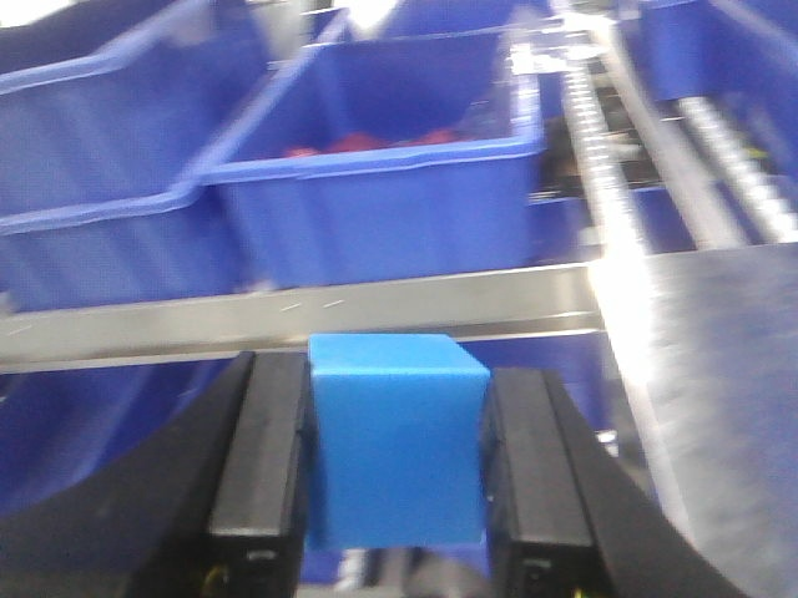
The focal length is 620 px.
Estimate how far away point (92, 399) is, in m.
1.146
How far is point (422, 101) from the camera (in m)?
1.019
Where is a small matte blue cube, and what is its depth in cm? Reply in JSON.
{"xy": [397, 436], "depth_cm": 11.7}
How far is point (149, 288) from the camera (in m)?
0.777
